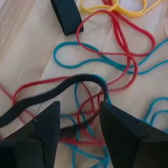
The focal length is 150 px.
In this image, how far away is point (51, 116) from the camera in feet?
0.252

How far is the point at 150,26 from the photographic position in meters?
0.167

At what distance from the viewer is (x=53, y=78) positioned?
144 millimetres

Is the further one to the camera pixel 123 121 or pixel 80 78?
pixel 80 78

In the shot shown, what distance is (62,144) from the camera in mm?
130

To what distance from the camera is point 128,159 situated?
72mm

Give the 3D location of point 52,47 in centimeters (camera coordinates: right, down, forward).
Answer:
(-3.2, -3.7, 15.3)

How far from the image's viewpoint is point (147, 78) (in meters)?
0.151

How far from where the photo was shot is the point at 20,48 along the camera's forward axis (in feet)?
0.495

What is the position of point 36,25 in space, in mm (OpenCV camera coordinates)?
(-50, -63, 159)

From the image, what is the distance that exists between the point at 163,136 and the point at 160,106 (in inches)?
3.40

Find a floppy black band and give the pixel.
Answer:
(60, 88)

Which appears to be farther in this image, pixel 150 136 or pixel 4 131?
pixel 4 131

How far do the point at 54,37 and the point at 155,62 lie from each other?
103 millimetres

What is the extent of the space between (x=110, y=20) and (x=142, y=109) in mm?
97

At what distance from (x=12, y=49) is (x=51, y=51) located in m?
0.041

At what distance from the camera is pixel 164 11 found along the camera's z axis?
0.173 metres

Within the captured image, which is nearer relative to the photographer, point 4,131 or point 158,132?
point 158,132
